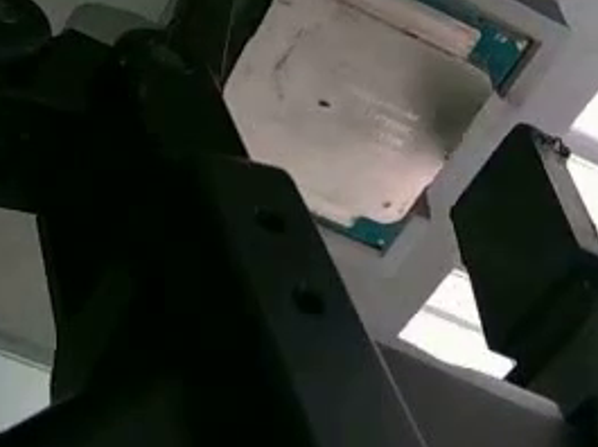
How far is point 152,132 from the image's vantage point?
10.0cm

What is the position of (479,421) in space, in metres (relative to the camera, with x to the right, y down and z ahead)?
(0.018, 0.019, 0.090)

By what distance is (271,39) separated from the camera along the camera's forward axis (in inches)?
6.02

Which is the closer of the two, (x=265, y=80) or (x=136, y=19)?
(x=136, y=19)

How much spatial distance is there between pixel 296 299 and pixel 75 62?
0.05 meters

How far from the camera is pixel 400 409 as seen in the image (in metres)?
0.08

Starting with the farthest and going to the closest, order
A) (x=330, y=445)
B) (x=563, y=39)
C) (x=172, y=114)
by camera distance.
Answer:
(x=563, y=39)
(x=172, y=114)
(x=330, y=445)

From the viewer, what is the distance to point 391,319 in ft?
0.70

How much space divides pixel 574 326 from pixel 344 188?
0.209 ft

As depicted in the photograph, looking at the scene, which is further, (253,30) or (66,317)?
(253,30)

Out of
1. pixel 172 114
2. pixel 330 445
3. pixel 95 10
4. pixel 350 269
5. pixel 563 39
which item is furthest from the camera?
pixel 350 269

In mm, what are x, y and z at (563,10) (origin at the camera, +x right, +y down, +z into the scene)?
(48, -39, 160)

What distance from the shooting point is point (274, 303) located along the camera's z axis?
0.08 m

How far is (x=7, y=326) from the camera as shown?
0.23 meters

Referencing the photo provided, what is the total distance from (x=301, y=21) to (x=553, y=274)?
6.0 centimetres

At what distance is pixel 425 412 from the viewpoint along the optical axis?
3.38 inches

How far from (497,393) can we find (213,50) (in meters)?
0.06

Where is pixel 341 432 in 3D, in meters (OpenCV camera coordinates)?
(0.003, 0.016, 0.070)

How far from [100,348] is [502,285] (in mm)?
64

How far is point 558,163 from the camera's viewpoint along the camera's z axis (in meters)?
0.14

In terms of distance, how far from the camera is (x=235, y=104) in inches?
6.36

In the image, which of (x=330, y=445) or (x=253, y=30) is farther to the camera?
(x=253, y=30)

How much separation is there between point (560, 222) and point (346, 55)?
0.05 m
